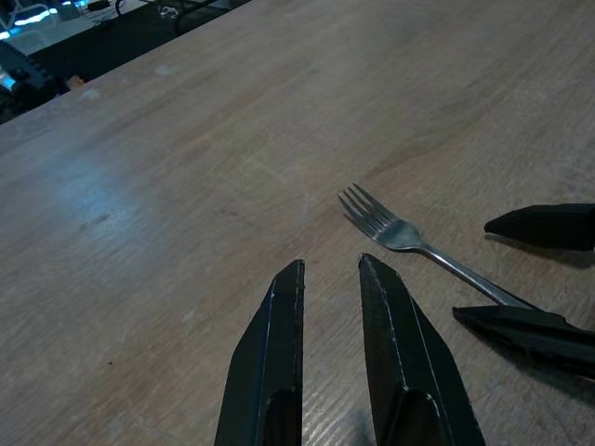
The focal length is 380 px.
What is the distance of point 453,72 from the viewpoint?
1.062 ft

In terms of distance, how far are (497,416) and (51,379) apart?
206 mm

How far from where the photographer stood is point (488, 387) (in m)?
0.156

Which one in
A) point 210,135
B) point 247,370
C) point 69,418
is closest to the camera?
point 247,370

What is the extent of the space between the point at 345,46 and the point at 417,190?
22.1 centimetres

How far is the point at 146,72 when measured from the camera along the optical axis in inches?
16.56

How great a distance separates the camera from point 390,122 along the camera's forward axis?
290mm

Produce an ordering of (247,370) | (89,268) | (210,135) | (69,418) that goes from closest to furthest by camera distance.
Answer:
(247,370), (69,418), (89,268), (210,135)

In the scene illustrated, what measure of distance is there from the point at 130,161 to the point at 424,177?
0.229 metres

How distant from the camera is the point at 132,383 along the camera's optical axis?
0.184m

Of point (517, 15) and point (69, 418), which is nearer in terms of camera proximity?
point (69, 418)

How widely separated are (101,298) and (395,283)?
0.193m

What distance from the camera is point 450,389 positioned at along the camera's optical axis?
65mm

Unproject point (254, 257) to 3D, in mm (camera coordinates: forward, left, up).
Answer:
(223, 28, -21)

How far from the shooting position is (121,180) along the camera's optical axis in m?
0.295

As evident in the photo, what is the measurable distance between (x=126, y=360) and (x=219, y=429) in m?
0.153

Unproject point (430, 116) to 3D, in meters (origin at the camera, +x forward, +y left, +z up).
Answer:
(0.286, -0.097, 0.079)

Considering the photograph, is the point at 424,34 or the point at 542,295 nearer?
the point at 542,295

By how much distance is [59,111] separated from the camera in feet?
1.272

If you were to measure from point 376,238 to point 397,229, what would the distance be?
0.013 meters

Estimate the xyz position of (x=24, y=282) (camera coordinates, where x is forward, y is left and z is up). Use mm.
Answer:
(238, 174, -38)

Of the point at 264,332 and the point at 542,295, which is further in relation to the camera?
the point at 542,295

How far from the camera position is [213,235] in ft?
0.790
